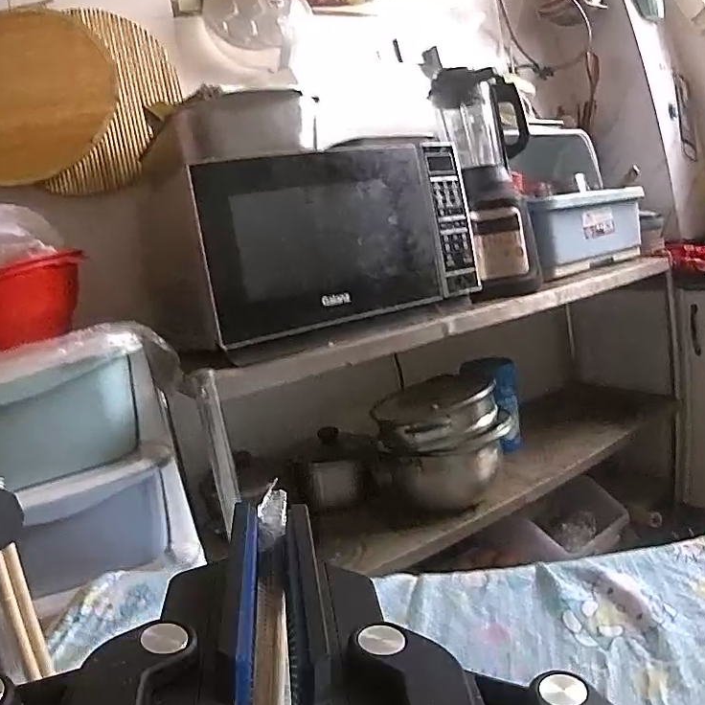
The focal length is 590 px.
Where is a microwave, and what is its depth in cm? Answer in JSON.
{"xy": [261, 248], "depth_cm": 78.2}
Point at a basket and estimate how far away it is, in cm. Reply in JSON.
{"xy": [15, 305], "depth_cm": 70.8}
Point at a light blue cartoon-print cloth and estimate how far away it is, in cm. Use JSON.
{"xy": [692, 637], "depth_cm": 34.9}
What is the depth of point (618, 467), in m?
1.300
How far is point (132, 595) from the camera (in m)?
0.629
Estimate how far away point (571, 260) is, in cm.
109.0
